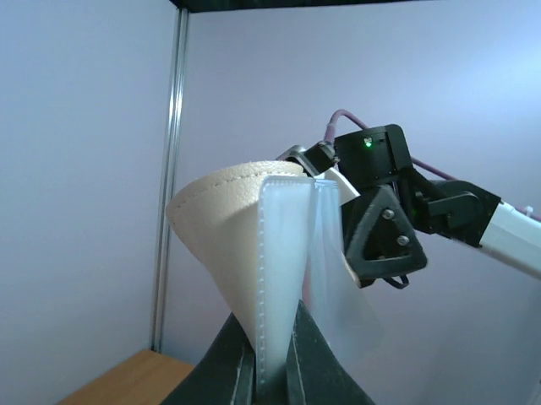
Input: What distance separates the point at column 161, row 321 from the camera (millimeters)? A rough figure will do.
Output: 934 mm
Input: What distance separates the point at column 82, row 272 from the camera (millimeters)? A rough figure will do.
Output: 707 mm
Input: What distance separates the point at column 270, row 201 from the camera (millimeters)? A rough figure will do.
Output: 76 mm
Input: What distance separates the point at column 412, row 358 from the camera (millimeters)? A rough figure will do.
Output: 710 mm
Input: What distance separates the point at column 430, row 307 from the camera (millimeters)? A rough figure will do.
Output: 696 mm
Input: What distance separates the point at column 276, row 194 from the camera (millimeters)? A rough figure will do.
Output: 78 mm
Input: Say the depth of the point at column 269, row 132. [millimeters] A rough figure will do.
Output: 826 mm
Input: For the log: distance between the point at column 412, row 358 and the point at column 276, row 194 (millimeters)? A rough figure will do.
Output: 784 mm
